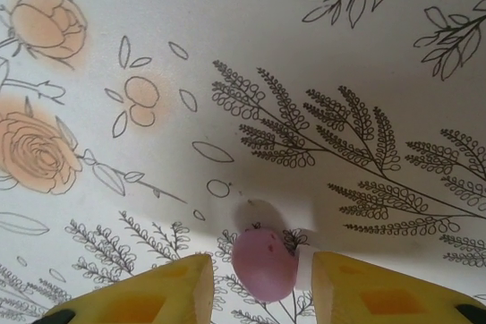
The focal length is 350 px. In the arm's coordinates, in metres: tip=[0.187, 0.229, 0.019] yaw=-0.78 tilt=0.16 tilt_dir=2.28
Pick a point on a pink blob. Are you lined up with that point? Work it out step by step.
Pink blob: at (265, 266)
Going straight down, the gripper lands at: (263, 268)
Error right in the picture ≈ 0.001 m
Error up in the picture ≈ 0.001 m
Picture right, in the arm's axes = (cos(yaw), sin(yaw)) = (cos(-0.78), sin(-0.78)) = (0.711, -0.703)
Picture up, in the arm's axes = (-sin(yaw), cos(yaw)) = (0.703, 0.711)
Move = error right × picture right + error up × picture up = 0.001 × (0.711, -0.703) + 0.001 × (0.703, 0.711) = (0.001, 0.000) m
New position = tip + move = (0.187, 0.229) + (0.001, 0.000) = (0.188, 0.229) m
Length of the move = √(0.001² + 0.000²) = 0.001 m
Lined up (within 0.02 m)? 0.001 < 0.02, so yes
